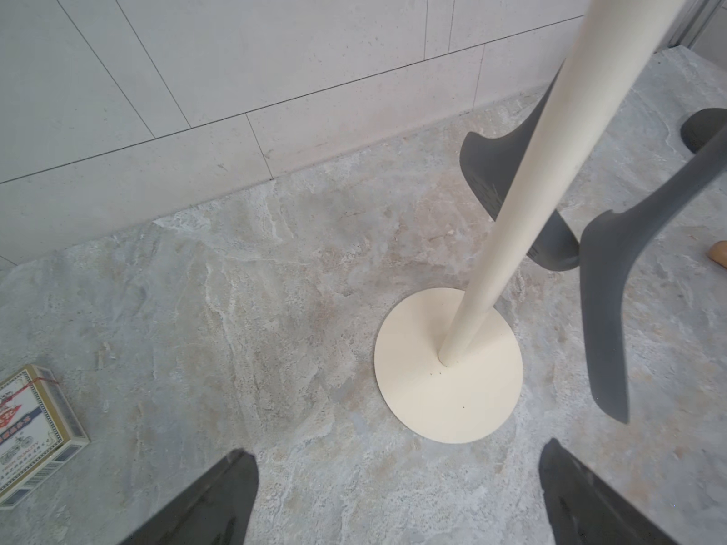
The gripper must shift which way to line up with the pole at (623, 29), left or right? right
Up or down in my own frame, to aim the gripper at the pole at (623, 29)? up
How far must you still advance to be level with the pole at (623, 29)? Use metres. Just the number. 0.024
